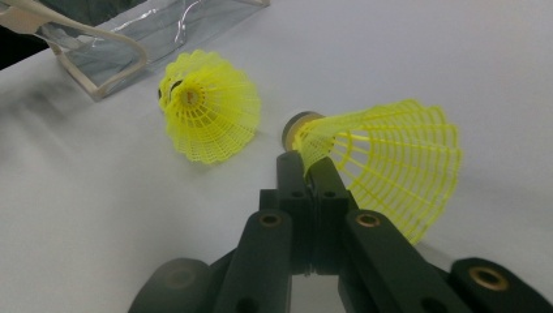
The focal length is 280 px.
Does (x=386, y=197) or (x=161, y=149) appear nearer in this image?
(x=386, y=197)

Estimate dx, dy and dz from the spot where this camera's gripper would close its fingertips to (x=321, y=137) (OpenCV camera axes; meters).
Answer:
(0.011, -0.015, 0.011)

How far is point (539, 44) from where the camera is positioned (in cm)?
20.1

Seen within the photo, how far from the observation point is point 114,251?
17.0 cm

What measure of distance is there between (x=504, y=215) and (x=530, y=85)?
4.05 inches

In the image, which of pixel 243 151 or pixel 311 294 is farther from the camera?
pixel 243 151

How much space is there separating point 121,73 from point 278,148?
21.9 cm

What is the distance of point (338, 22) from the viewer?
0.963 ft

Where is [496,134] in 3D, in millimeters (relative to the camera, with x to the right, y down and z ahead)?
(127, -12, 162)

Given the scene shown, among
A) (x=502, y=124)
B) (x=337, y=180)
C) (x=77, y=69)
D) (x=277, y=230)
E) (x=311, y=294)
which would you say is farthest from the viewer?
(x=77, y=69)

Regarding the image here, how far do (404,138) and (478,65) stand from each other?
0.12 m

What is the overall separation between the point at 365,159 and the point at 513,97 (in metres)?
0.11

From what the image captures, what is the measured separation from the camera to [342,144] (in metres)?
0.16

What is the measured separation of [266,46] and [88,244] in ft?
0.77

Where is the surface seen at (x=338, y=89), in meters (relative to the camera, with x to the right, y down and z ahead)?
(0.049, -0.052, 0.222)

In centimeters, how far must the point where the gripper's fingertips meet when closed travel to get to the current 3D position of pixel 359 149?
6.2

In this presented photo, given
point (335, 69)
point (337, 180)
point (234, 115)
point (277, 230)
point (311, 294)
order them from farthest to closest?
point (335, 69)
point (234, 115)
point (311, 294)
point (337, 180)
point (277, 230)

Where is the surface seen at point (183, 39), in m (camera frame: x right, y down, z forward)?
(-0.107, -0.134, 0.327)

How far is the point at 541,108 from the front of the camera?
0.17 meters

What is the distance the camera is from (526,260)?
119mm

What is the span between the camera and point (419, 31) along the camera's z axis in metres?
0.25

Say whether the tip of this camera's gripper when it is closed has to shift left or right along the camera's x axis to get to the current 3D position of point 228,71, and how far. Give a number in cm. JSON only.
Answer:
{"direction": "left", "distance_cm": 4.0}

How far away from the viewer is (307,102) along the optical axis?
220 millimetres

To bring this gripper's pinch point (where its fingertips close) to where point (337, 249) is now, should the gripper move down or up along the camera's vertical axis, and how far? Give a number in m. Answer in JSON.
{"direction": "down", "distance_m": 0.019}

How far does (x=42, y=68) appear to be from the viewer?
40.4 cm

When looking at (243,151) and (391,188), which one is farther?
(243,151)

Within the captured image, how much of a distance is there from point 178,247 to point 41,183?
0.16 meters
